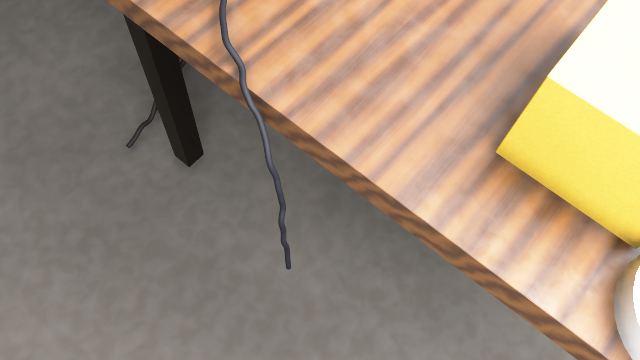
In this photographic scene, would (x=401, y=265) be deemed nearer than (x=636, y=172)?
No

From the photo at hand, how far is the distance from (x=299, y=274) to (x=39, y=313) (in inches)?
25.99

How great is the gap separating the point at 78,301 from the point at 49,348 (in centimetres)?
12.6

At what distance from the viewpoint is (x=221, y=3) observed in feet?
2.844

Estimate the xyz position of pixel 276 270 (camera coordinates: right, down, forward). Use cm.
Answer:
(-11.5, 24.0, 152.9)

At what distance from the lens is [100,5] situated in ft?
6.165

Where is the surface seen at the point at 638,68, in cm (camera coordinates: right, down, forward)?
(36.3, -12.7, 65.7)

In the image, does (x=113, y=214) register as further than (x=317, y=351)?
Yes

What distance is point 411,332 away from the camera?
1478mm

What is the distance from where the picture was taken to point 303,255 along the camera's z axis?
155.1 cm

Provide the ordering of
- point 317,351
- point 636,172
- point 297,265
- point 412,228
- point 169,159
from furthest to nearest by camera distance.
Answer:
point 169,159
point 297,265
point 317,351
point 412,228
point 636,172

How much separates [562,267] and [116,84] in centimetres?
143.2

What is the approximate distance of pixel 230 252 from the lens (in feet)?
5.063

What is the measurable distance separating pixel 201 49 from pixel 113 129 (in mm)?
934

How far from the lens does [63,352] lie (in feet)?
4.627

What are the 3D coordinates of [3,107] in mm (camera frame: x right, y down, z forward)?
(-931, -213, 1696)

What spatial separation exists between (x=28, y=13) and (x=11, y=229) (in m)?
0.744

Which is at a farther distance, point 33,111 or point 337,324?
point 33,111

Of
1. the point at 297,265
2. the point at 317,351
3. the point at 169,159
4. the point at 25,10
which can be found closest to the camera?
the point at 317,351

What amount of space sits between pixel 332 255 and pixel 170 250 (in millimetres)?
433

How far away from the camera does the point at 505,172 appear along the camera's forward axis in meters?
0.794

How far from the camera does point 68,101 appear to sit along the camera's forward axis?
171.7 centimetres

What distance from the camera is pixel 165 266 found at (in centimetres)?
151.7
